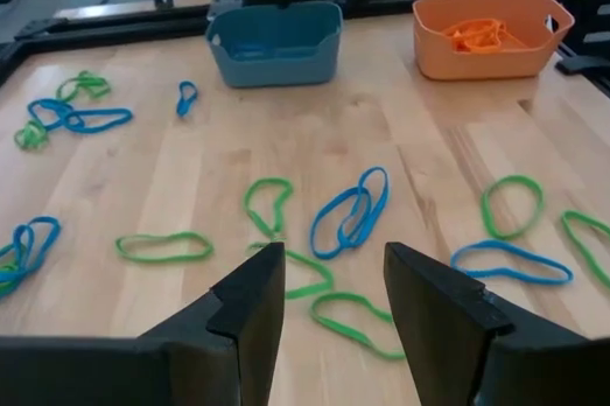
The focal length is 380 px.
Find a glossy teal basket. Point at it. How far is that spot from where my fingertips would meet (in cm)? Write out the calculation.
Where the fingertips would meet: at (336, 265), depth ≈ 11.0 cm
Glossy teal basket: at (273, 43), depth ≈ 49.8 cm
Ahead = object depth − fingertip depth = 49.8 − 11.0 = 38.8 cm
Right of the fingertips ≈ -4.7 cm
Down from the fingertips ≈ -22.5 cm
Total distance = √(ahead² + right² + down²) = √(38.8² + (-4.7)² + (-22.5)²) = 45.1 cm
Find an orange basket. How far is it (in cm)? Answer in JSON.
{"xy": [520, 11], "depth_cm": 44.0}
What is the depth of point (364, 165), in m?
0.346
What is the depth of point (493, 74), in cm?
41.4
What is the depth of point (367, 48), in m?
0.497
